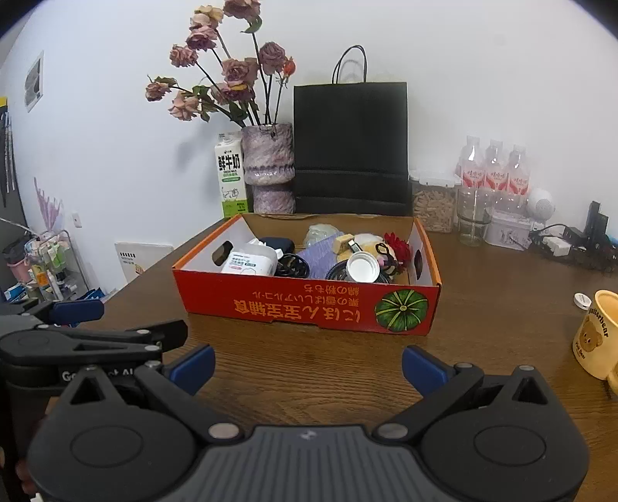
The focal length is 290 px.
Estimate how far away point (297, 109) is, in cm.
55.7
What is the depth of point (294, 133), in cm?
58.6
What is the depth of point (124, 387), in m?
0.073
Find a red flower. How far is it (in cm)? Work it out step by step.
Position in the image: (400, 246)
Edges: (391, 233), (409, 262)
Span in the image = sqrt((409 - 391)^2 + (262 - 233)^2) = 34 px
Physical span: about 5.5 cm
Depth = focal length * physical span / span in the image = 290 * 5.5 / 34 = 46.9 cm
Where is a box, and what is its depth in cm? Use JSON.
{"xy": [402, 307], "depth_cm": 30.1}
